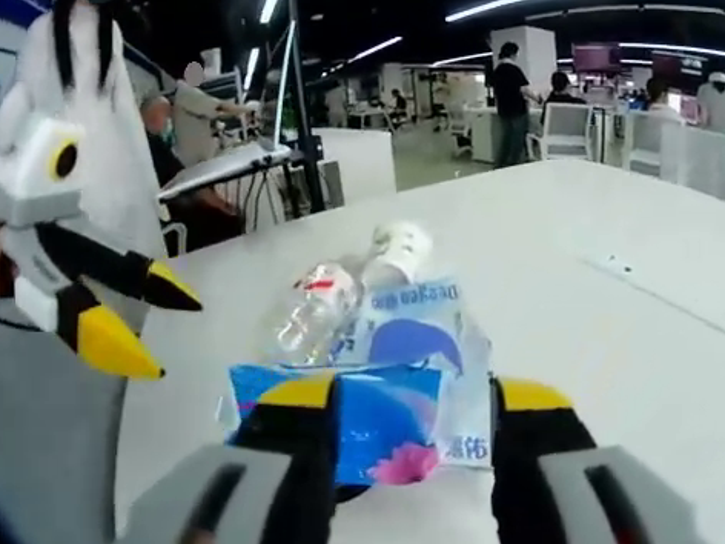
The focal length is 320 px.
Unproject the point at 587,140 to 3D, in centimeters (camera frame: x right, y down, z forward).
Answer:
(187.0, -108.3, 206.0)

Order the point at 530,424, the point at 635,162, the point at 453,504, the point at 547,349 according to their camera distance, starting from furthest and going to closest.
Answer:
the point at 635,162 > the point at 547,349 > the point at 453,504 > the point at 530,424

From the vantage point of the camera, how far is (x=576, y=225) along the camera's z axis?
438 mm

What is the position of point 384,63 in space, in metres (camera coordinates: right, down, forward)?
(0.288, -3.679, 4.872)

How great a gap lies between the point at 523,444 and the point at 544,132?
2.78m

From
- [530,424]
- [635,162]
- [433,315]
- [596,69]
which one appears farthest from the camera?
[596,69]

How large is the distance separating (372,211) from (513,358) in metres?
0.45

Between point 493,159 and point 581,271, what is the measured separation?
3.90 m

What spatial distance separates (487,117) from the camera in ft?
11.87

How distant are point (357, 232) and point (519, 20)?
601.5 cm

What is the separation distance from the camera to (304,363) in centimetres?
26.9

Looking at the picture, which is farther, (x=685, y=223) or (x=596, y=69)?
(x=596, y=69)

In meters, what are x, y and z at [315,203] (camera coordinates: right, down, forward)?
(-0.117, -0.165, 0.775)

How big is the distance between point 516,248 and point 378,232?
19.8 centimetres

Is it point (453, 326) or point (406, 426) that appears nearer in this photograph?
point (406, 426)

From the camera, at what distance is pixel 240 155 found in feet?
2.13

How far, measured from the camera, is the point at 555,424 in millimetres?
66

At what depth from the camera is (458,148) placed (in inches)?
175.04

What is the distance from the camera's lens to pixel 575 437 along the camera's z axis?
59mm

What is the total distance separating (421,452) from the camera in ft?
0.47

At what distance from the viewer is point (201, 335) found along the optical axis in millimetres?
351

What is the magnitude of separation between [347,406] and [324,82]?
233.31 inches

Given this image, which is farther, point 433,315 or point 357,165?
point 357,165
